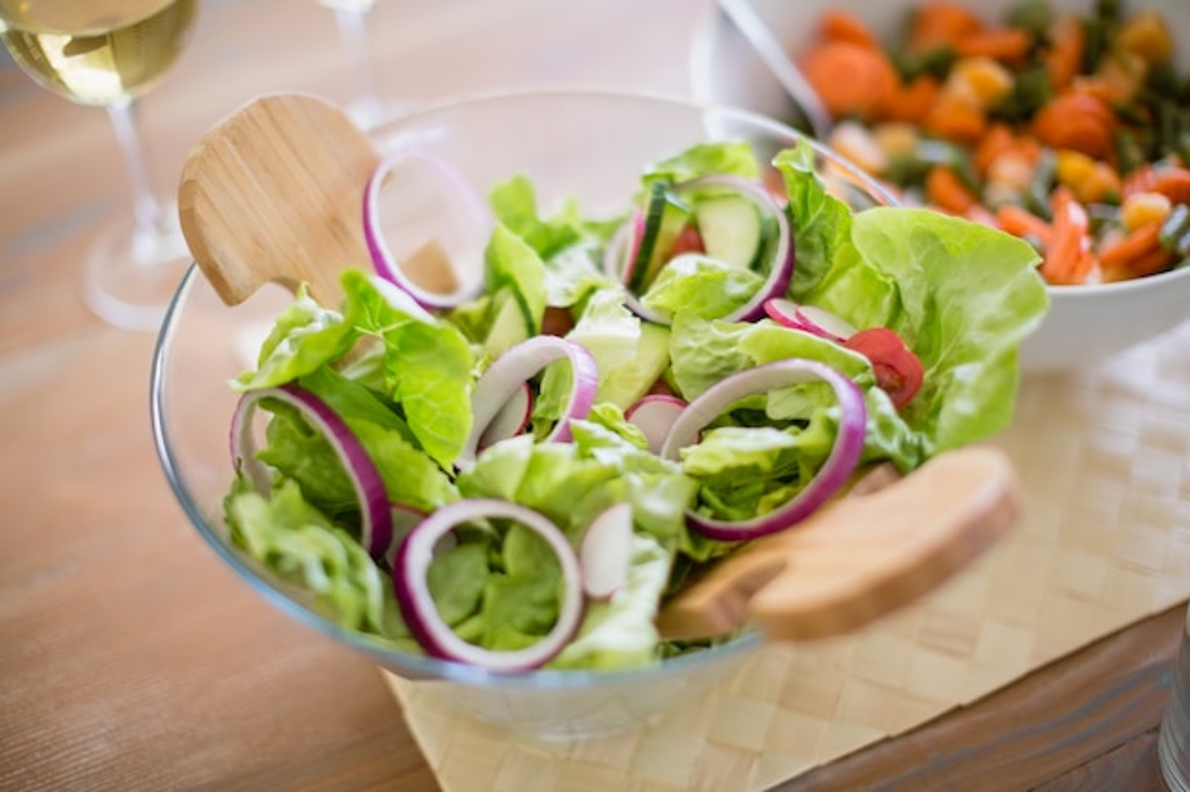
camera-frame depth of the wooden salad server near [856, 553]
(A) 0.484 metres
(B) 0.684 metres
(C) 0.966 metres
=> A
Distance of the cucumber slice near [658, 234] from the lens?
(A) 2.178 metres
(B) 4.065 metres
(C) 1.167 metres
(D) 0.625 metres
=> D
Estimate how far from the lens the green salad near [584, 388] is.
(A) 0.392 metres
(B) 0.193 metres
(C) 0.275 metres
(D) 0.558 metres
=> D
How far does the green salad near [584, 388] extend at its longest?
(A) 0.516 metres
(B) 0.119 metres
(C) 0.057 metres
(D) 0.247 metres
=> D
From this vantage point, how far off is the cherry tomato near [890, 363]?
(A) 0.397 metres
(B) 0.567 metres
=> B
